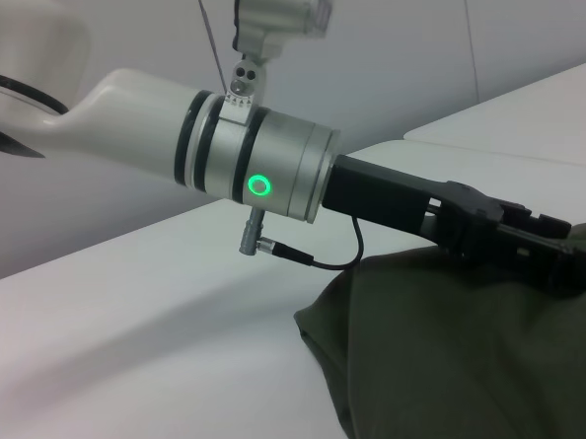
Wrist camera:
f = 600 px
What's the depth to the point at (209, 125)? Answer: 32.2 centimetres.
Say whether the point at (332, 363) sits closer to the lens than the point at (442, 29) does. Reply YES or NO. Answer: YES.
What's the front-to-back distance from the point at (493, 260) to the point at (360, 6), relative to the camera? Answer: 50.5 centimetres.
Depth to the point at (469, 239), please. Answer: 32.8 centimetres.
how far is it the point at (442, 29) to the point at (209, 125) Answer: 66.9 centimetres.
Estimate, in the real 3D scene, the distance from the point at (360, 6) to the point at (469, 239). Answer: 59.4 centimetres.
